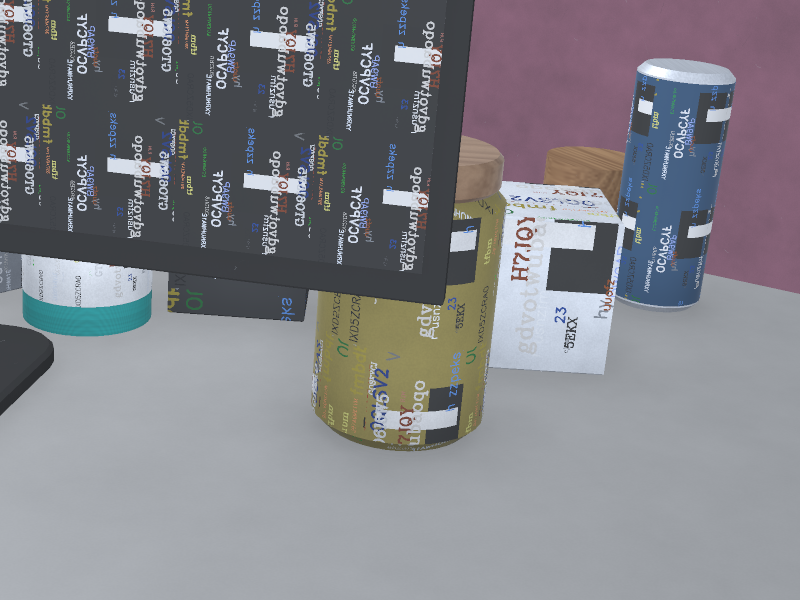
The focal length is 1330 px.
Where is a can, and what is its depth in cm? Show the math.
Position in the image: (671, 181)
Edge pixels: (647, 310), (688, 60)
Size in the image = √((688 - 647)² + (310 - 60)²) = 253 px
Real size ≈ 13.8 cm
Depth = focal length · real size / size in the image = 1330 · 13.8 / 253 = 72.5 cm
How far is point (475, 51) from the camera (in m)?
1.233
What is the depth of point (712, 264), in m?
1.184
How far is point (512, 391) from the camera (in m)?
0.618
